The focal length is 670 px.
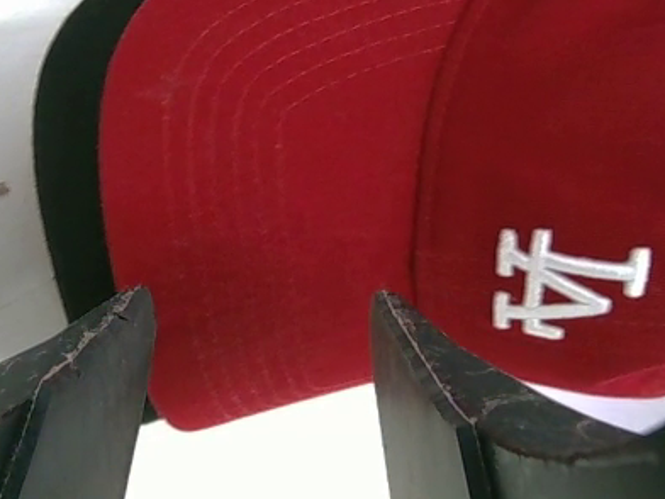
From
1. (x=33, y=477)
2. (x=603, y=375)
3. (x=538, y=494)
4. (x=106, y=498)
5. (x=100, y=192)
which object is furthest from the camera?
(x=603, y=375)

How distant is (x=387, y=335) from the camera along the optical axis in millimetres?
128

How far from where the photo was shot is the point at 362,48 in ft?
0.546

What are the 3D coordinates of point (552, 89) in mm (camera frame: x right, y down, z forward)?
(53, -39, 164)

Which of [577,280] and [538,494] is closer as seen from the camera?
[538,494]

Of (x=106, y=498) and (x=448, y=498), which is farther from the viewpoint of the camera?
(x=106, y=498)

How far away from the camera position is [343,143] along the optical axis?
171mm

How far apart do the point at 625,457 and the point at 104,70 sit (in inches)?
5.77

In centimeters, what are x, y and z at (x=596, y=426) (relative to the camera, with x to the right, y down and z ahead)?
(3.0, 2.0, 7.8)

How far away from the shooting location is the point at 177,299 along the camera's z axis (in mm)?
172

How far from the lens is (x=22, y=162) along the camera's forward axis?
23.6 centimetres

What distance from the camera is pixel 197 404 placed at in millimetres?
187

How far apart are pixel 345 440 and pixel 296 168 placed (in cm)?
31.7

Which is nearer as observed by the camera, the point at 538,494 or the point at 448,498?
the point at 538,494

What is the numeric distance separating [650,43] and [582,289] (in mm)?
60

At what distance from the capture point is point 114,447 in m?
0.120

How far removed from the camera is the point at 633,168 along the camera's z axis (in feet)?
0.526

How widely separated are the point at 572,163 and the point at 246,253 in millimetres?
83

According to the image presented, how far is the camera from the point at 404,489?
4.39 inches

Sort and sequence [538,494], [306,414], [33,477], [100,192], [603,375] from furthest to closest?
[306,414]
[603,375]
[100,192]
[33,477]
[538,494]

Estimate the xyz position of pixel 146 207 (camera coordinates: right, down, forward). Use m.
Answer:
(-0.046, -0.010, 0.163)

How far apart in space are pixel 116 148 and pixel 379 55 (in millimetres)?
69

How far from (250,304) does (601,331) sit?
90 mm
